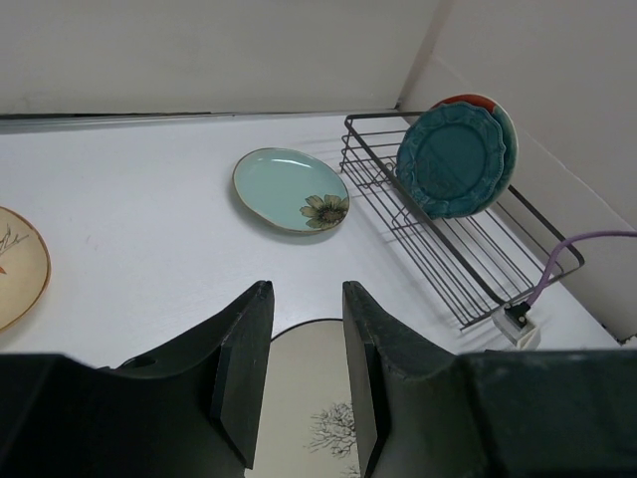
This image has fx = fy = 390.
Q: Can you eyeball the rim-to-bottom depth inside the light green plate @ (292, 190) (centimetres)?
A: 1.4
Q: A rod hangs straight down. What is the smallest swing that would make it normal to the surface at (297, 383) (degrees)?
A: 1
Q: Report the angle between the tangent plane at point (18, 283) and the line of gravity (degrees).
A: 83
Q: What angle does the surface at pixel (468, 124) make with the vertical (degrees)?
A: 2
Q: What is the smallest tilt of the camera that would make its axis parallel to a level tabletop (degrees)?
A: 45
